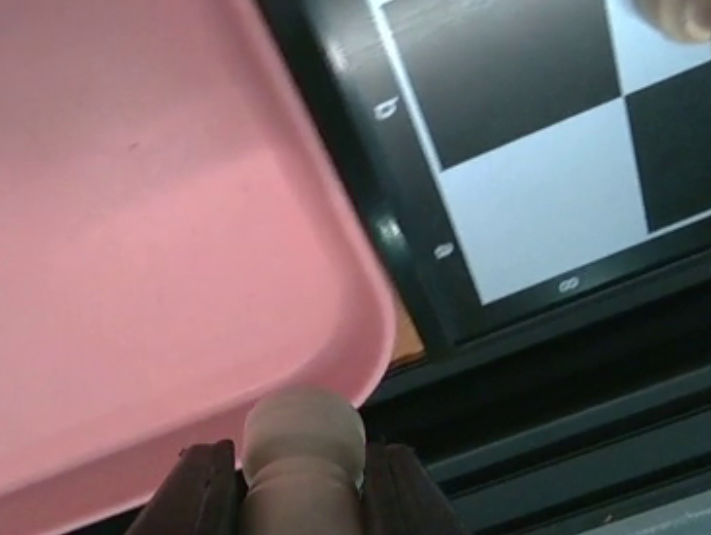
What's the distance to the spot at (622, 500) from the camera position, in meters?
About 0.235 m.
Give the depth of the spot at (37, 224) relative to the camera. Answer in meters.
About 0.135 m.
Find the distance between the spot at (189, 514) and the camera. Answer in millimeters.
About 73 mm.
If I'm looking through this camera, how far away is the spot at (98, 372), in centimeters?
About 16.0 cm.
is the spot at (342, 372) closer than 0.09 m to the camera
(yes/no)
No.
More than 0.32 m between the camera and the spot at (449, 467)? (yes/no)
No.
